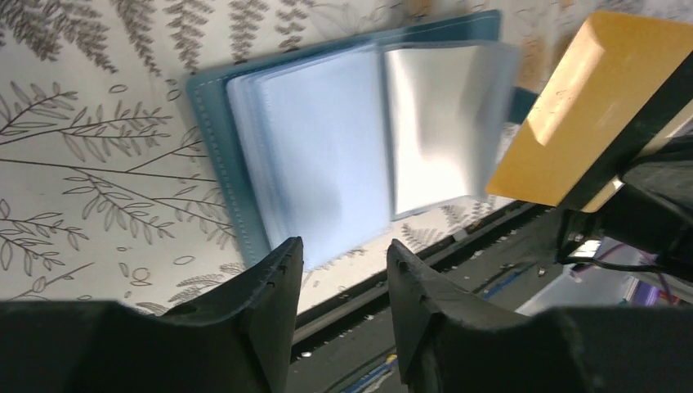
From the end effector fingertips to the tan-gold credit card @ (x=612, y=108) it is 11 centimetres.
